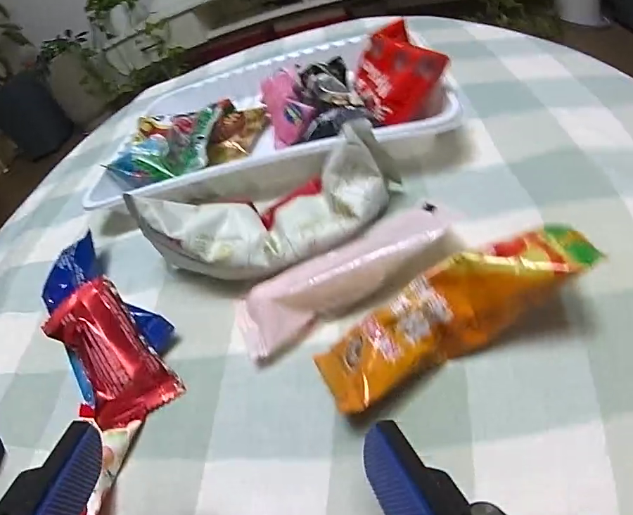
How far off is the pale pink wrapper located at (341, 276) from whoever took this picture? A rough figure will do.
19 centimetres from the camera.
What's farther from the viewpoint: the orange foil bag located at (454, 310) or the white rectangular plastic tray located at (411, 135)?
I'd go with the white rectangular plastic tray.
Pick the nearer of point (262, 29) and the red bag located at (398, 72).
The red bag located at (398, 72), by the look of it.
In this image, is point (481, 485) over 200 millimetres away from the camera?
nope
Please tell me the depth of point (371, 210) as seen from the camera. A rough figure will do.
Depth: 21 centimetres.
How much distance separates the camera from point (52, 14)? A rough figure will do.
Looks like 177 centimetres.
